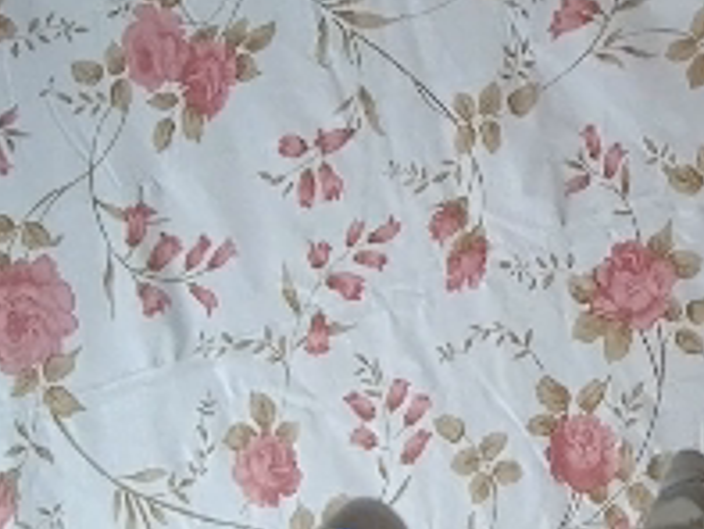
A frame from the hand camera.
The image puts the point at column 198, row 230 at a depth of 0.656 m.
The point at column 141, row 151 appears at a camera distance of 0.684 m.
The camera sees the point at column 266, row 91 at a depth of 0.648 m.
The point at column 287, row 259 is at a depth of 0.623 m.
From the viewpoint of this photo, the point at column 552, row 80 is 0.552 m away.
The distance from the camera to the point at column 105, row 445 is 0.662 m.
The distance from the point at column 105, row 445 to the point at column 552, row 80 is 0.397 m.
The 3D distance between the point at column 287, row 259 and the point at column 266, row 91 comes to 0.116 m.
